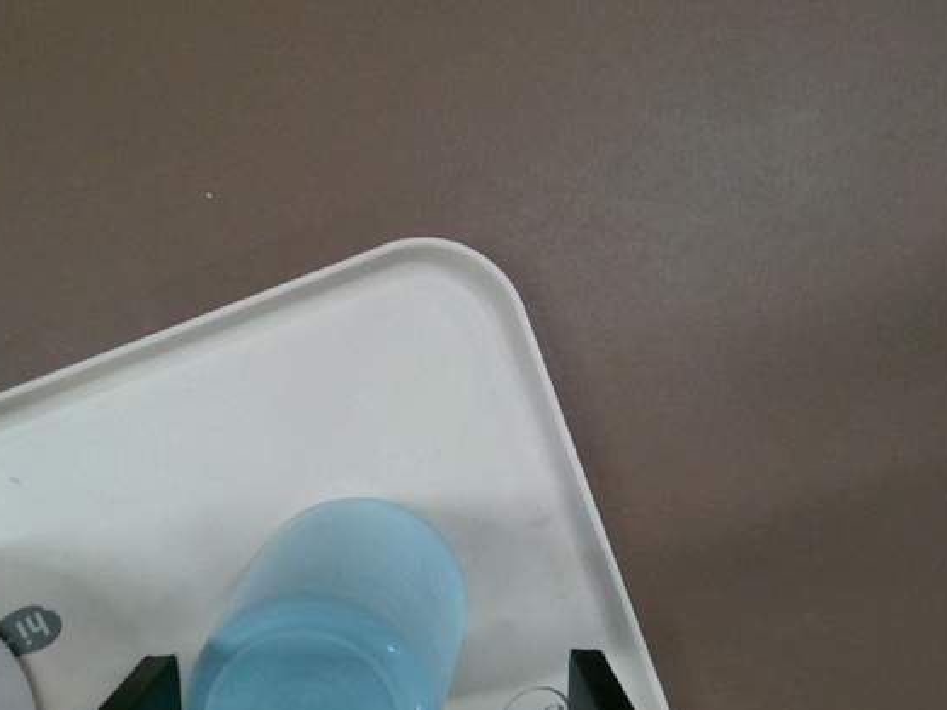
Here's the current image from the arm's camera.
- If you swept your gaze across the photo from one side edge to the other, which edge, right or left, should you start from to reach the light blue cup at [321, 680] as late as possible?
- right
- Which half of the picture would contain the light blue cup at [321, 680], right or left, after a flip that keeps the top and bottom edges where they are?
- right
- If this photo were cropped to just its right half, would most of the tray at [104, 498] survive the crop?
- no
